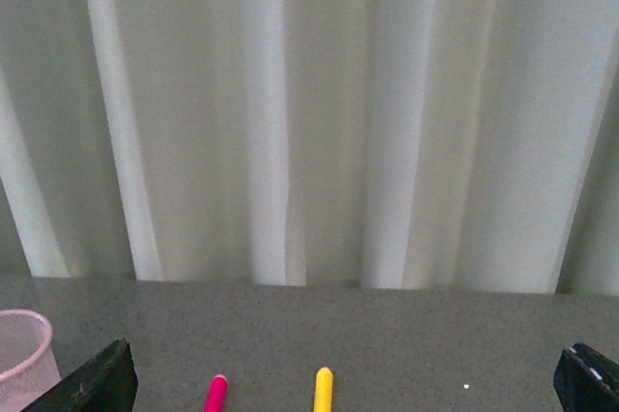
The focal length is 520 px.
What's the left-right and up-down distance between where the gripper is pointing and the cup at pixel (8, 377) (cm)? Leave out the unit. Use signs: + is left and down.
[21, 19]
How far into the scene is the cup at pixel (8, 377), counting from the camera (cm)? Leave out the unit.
35
